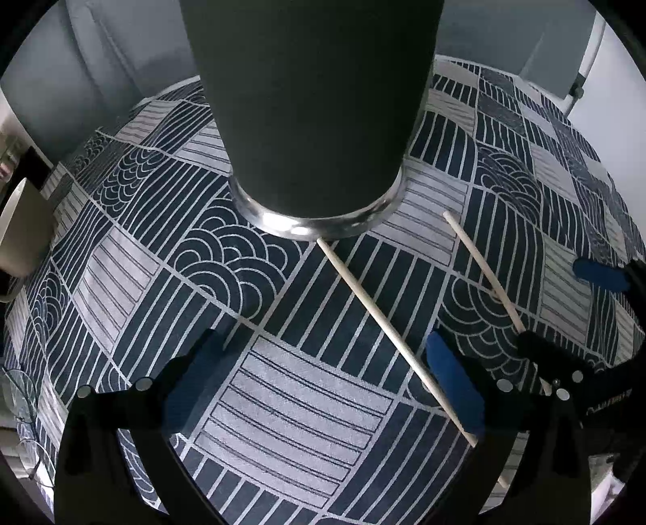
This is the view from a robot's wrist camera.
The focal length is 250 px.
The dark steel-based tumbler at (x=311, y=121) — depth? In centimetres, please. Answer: 7.6 cm.
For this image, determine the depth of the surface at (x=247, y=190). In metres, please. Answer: 0.130 m.
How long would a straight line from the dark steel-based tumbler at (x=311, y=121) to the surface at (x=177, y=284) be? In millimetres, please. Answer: 112 mm.
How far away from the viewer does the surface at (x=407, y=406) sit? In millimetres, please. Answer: 101 mm.
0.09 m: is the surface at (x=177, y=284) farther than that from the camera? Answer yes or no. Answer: Yes.
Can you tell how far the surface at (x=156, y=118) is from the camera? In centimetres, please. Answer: 20.3 cm.
